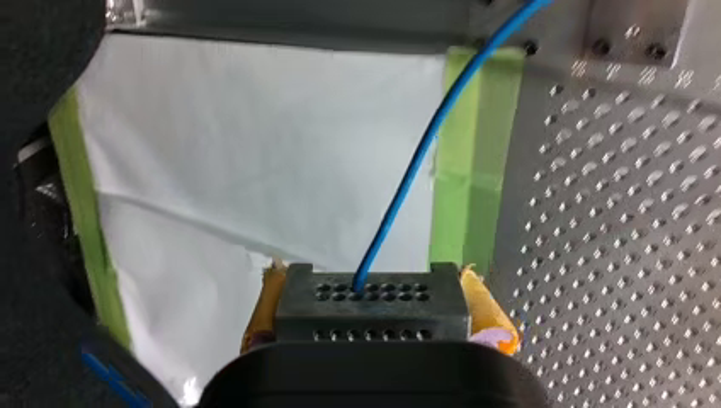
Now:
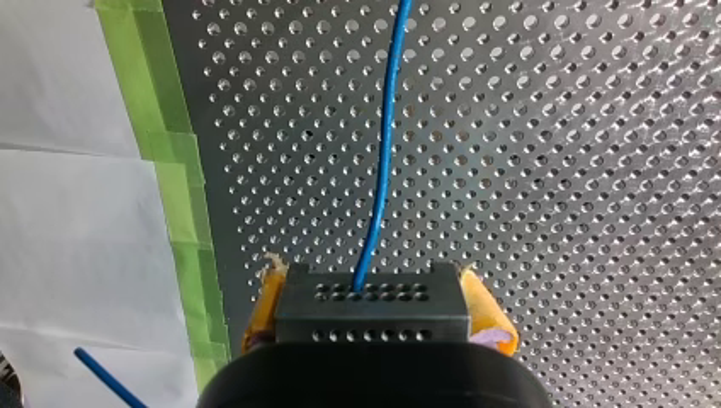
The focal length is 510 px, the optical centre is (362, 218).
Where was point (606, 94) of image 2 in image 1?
out of view
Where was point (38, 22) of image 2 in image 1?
[372, 175]
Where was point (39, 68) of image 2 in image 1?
[358, 211]
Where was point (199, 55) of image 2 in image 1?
[522, 234]
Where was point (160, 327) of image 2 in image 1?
out of view
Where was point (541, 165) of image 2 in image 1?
out of view
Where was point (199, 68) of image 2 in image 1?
[517, 245]
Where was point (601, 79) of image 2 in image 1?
out of view
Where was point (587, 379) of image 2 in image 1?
out of view
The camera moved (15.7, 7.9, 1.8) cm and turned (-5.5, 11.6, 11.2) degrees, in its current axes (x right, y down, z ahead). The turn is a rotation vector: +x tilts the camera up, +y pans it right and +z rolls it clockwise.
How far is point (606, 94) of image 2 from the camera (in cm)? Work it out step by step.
Same point in image 1: out of view, so can't triangulate
Estimated depth ≈ 36.1 cm
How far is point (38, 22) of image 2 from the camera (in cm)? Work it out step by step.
Same point in image 1: (372, 175)
Lens distortion: small
Without the rotation = (372, 175) rotated by (5.5, -11.6, -11.2) degrees = (254, 133)
Parallax in x = 254 − 38 = 216 px
Pixels from centre = 254 − 362 = -108 px
Depth = (focal length × move right − pixels from centre × move ahead) ÷ parallax = (510 × 15.7 − (-108) × 1.8) ÷ 216 = (8007 − (-194.4)) ÷ 216 = 8201.4 ÷ 216 = 38.0 cm
